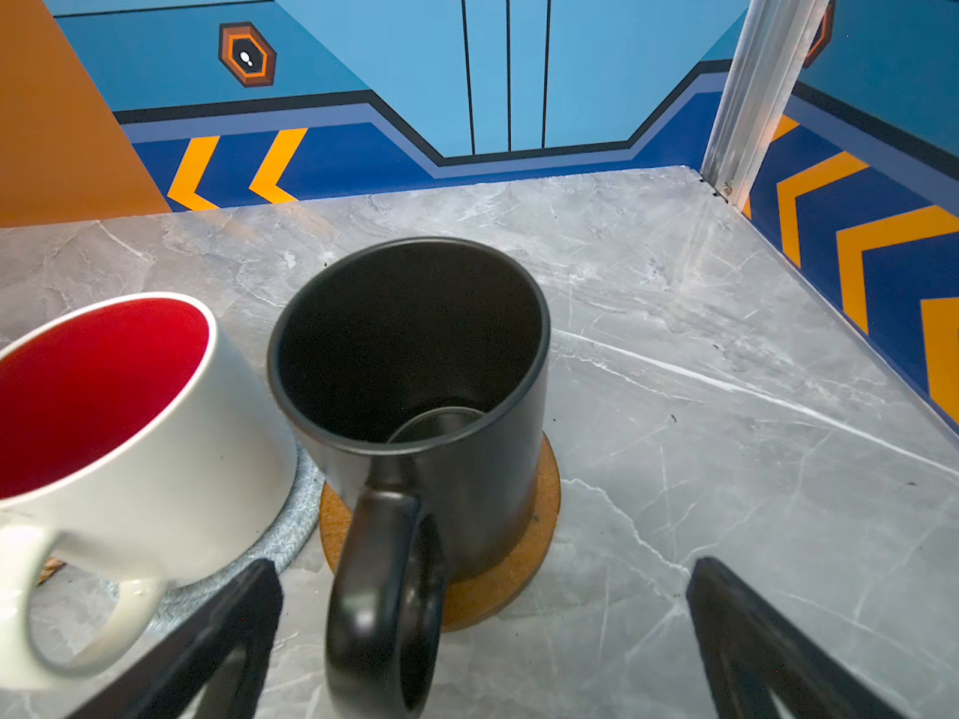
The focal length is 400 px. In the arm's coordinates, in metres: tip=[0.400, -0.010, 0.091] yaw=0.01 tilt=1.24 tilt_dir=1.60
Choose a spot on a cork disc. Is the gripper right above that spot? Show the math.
Cork disc: pixel (501, 592)
Where the gripper would land: (496, 652)
Error right in the image ≈ 0.002 m
Error up in the image ≈ 0.016 m
Image right, in the arm's axes = (cos(yaw), sin(yaw)) = (cos(0.01), sin(0.01)) = (1.000, 0.010)
Image up, in the arm's axes = (-sin(yaw), cos(yaw)) = (-0.010, 1.000)
Move = error right × image right + error up × image up = 0.002 × (1.000, 0.010) + 0.016 × (-0.010, 1.000) = (0.002, 0.016) m
Target = tip + move = (0.400, -0.010) + (0.002, 0.016) = (0.402, 0.006) m
Distance to move = √(0.002² + 0.016²) = 0.016 m
Lined up (within 0.02 m)? 0.016 < 0.02, so yes
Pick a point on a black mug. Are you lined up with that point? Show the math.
Black mug: pixel (476, 486)
Where the gripper would land: (496, 652)
Error right in the image ≈ -0.003 m
Error up in the image ≈ 0.021 m
Image right, in the arm's axes = (cos(yaw), sin(yaw)) = (cos(0.01), sin(0.01)) = (1.000, 0.010)
Image up, in the arm's axes = (-sin(yaw), cos(yaw)) = (-0.010, 1.000)
Move = error right × image right + error up × image up = -0.003 × (1.000, 0.010) + 0.021 × (-0.010, 1.000) = (-0.003, 0.021) m
Target = tip + move = (0.400, -0.010) + (-0.003, 0.021) = (0.397, 0.011) m
Distance to move = √((-0.003)² + 0.021²) = 0.021 m
Lined up (within 0.02 m)? 0.021 ≥ 0.02, so no
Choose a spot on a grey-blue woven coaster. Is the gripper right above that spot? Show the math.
Grey-blue woven coaster: pixel (299, 523)
Where the gripper would land: (496, 652)
Error right in the image ≈ -0.090 m
Error up in the image ≈ 0.047 m
Image right, in the arm's axes = (cos(yaw), sin(yaw)) = (cos(0.01), sin(0.01)) = (1.000, 0.010)
Image up, in the arm's axes = (-sin(yaw), cos(yaw)) = (-0.010, 1.000)
Move = error right × image right + error up × image up = -0.090 × (1.000, 0.010) + 0.047 × (-0.010, 1.000) = (-0.090, 0.046) m
Target = tip + move = (0.400, -0.010) + (-0.090, 0.046) = (0.310, 0.036) m
Distance to move = √((-0.090)² + 0.046²) = 0.101 m
Lined up (within 0.02 m)? 0.101 ≥ 0.02, so no
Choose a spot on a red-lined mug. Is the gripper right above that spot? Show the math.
Red-lined mug: pixel (178, 492)
Where the gripper would land: (496, 652)
Error right in the image ≈ -0.104 m
Error up in the image ≈ 0.033 m
Image right, in the arm's axes = (cos(yaw), sin(yaw)) = (cos(0.01), sin(0.01)) = (1.000, 0.010)
Image up, in the arm's axes = (-sin(yaw), cos(yaw)) = (-0.010, 1.000)
Move = error right × image right + error up × image up = -0.104 × (1.000, 0.010) + 0.033 × (-0.010, 1.000) = (-0.104, 0.032) m
Target = tip + move = (0.400, -0.010) + (-0.104, 0.032) = (0.296, 0.022) m
Distance to move = √((-0.104)² + 0.032²) = 0.109 m
Lined up (within 0.02 m)? 0.109 ≥ 0.02, so no
